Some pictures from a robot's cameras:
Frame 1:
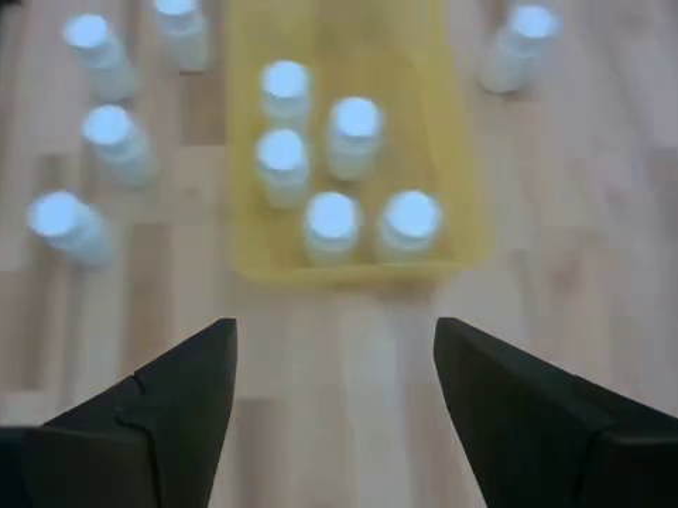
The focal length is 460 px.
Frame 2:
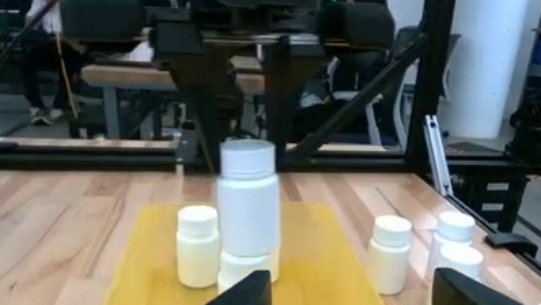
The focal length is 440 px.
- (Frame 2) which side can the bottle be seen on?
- right
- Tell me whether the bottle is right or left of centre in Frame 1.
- left
